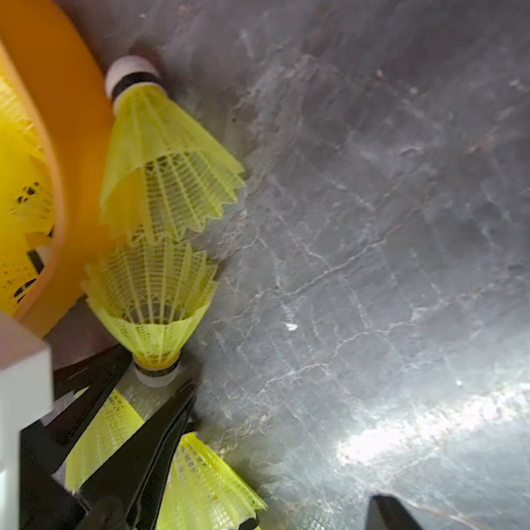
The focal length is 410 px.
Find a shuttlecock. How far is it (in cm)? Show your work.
Pixel: (167, 139)
Endpoints: (110, 145), (225, 150)
Span in the image = √((225 - 110)² + (150 - 145)²) = 115 px
Real span ≈ 4.8 cm
Depth = focal length · real span / span in the image = 410 · 4.8 / 115 = 17.1 cm
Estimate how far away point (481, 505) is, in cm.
17.3
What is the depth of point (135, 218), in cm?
19.5
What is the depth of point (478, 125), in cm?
14.1
